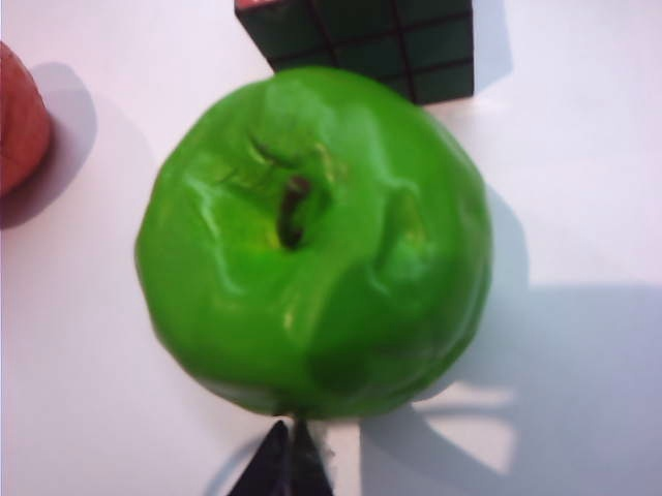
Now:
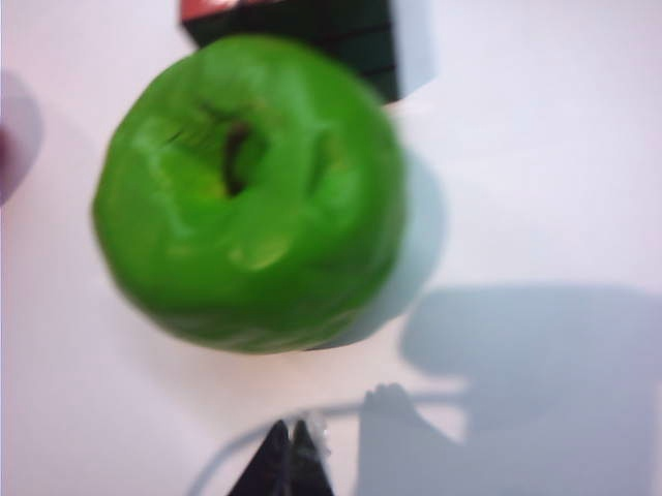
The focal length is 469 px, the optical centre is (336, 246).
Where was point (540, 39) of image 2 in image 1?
[631, 32]
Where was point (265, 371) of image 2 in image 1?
hidden
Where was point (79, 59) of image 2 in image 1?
[132, 51]
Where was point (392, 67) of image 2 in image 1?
[463, 61]
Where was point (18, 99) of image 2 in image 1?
[72, 91]
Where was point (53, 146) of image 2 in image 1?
[104, 139]
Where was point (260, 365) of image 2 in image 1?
hidden
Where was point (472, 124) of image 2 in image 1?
[549, 126]
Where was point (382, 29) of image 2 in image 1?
[456, 19]
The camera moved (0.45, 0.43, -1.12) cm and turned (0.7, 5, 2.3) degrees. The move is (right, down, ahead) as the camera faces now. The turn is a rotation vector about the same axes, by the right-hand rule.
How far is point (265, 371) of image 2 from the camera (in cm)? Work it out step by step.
In image 1: hidden, so can't triangulate
Depth by eye ≈ 15.8 cm
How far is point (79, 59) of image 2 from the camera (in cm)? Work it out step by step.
In image 1: (132, 51)
Lens distortion: small
Corrected for the turn = (132, 51) rotated by (-0.7, -5, -2.3) degrees = (74, 59)
Parallax in x = 74 - 79 = -5 px, too small to triangulate
Depth by eye ≈ 20.8 cm
